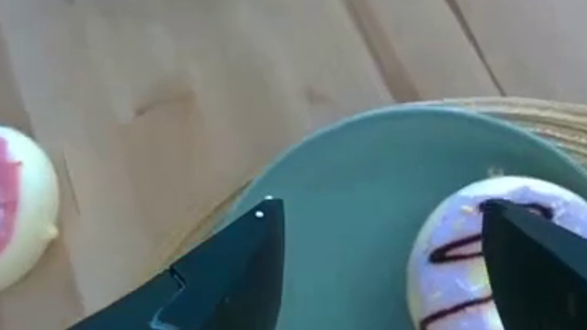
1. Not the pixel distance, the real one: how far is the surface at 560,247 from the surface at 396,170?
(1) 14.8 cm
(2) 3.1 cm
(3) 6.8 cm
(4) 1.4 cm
1
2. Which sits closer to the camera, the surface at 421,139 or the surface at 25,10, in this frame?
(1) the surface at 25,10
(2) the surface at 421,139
2
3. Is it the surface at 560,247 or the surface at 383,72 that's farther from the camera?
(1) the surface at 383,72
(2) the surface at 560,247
1
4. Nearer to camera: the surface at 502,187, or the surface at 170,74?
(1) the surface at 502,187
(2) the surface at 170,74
1
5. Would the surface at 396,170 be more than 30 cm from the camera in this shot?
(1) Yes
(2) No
2
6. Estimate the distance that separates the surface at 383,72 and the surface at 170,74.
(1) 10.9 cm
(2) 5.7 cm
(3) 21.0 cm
1
